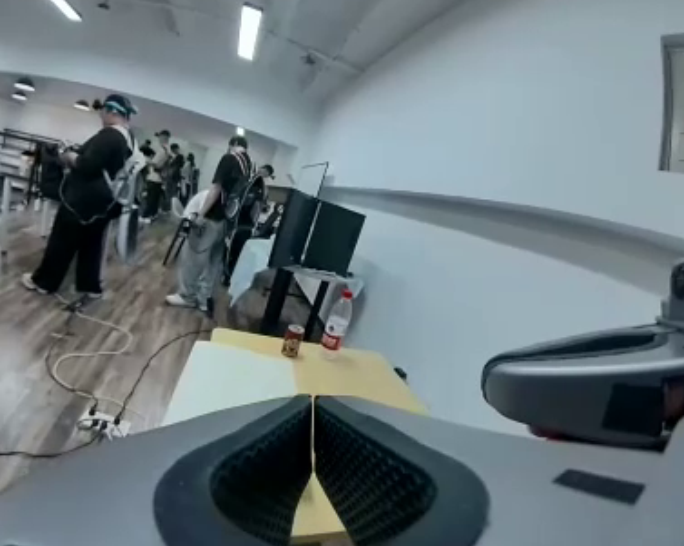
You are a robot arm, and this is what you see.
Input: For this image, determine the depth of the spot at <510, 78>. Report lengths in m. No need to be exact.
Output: Around 1.14 metres.
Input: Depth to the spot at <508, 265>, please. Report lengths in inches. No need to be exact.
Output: Estimated at 47 inches.
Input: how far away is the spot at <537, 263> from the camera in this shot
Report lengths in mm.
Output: That's 1078 millimetres.
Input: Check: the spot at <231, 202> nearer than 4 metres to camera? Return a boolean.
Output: true
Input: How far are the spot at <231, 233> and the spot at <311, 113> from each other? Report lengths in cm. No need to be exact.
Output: About 352 centimetres.
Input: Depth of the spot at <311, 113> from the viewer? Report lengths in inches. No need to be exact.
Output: Estimated at 174 inches.
